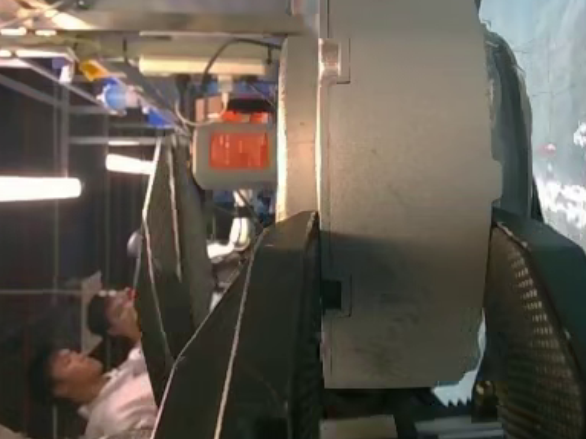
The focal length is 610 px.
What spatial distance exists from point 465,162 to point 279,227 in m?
0.029

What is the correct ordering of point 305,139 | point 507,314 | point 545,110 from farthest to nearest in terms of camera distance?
1. point 545,110
2. point 305,139
3. point 507,314

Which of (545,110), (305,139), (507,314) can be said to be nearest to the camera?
(507,314)

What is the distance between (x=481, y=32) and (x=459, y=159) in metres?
0.021

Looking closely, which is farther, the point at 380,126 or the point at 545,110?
the point at 545,110

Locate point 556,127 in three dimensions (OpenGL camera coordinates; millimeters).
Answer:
(88, 31, -195)

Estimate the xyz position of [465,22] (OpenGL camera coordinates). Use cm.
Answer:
(2.7, 3.1, -9.1)

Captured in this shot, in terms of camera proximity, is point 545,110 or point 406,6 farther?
point 545,110

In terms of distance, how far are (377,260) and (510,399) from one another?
0.085 ft

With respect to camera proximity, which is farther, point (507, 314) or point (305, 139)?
point (305, 139)

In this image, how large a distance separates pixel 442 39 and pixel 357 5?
0.015 metres

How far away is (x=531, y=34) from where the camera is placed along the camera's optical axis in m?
0.210

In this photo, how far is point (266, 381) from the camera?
0.214 ft

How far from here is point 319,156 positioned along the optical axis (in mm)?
90

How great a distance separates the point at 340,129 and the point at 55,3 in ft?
2.852

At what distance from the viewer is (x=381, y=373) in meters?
0.101

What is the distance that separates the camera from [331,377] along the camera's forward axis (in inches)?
4.01

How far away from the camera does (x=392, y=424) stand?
133mm

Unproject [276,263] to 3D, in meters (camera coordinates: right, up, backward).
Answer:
(-0.002, -0.006, -0.078)

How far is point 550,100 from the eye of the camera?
0.199 meters

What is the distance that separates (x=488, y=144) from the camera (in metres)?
0.086

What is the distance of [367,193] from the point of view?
8.8 centimetres

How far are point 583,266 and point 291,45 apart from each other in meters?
0.066
